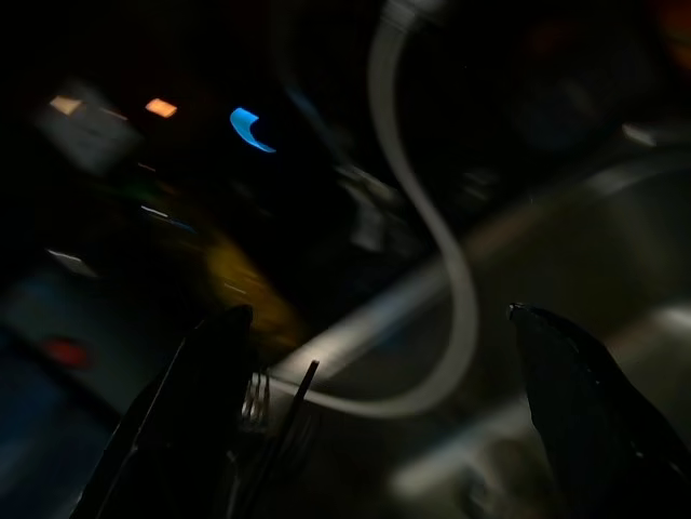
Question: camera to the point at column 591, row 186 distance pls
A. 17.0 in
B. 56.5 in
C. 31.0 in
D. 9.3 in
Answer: A

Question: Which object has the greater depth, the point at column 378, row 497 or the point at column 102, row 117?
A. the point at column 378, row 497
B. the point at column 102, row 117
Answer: B

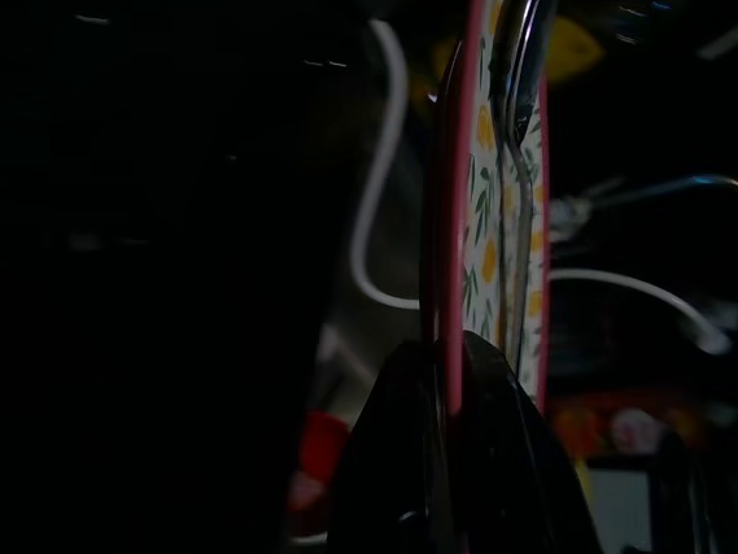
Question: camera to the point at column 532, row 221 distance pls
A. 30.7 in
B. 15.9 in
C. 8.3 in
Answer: C

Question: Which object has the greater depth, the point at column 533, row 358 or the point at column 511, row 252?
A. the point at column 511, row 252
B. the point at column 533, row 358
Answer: B

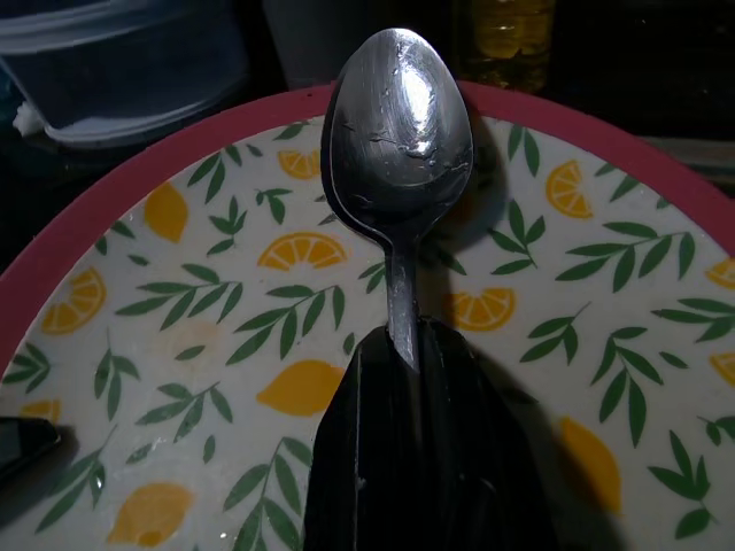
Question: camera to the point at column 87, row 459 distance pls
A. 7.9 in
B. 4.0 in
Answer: B

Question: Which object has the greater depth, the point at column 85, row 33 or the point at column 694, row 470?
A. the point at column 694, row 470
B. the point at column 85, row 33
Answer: B

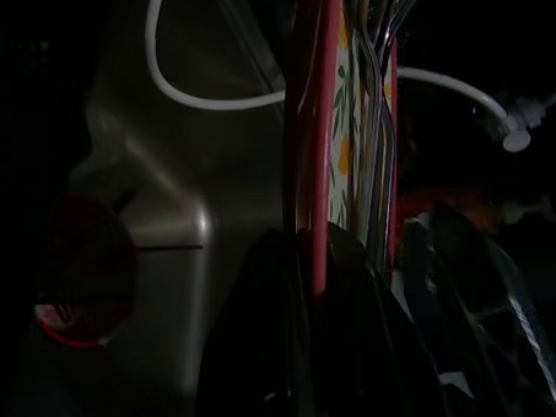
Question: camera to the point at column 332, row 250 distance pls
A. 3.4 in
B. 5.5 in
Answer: A

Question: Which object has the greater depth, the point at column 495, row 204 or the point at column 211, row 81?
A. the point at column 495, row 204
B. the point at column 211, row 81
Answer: A

